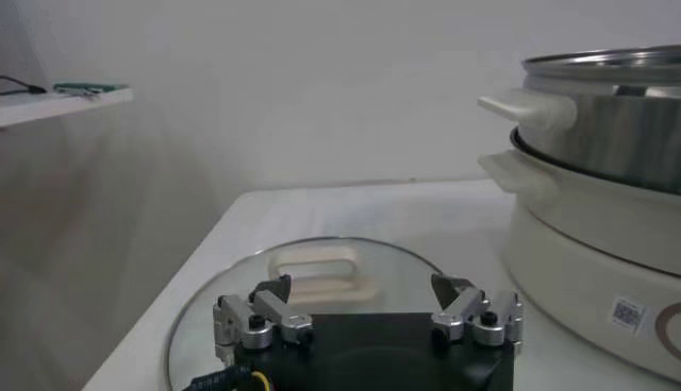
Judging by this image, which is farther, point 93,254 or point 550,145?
point 93,254

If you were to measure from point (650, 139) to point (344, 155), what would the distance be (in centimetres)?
48.0

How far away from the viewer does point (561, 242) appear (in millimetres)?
283

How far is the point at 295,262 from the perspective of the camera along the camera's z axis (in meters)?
0.313

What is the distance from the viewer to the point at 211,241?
0.505 meters

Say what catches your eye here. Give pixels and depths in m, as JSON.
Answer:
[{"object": "small square label", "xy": [628, 313], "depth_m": 0.246}]

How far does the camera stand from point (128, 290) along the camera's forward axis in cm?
80.2

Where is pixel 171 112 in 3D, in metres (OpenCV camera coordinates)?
(-0.310, -0.157, 0.627)

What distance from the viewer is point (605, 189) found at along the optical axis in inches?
9.31

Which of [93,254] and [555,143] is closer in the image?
[555,143]

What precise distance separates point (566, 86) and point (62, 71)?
2.485 ft

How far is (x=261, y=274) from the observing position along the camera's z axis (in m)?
0.414

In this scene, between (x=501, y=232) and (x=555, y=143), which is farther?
(x=501, y=232)

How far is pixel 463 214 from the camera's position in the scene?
528 millimetres

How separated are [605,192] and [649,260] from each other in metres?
0.051

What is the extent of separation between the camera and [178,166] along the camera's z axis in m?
0.670

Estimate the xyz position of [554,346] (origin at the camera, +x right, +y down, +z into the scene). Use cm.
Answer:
(17.6, 12.4, 28.9)

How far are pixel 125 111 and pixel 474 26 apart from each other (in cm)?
62.0
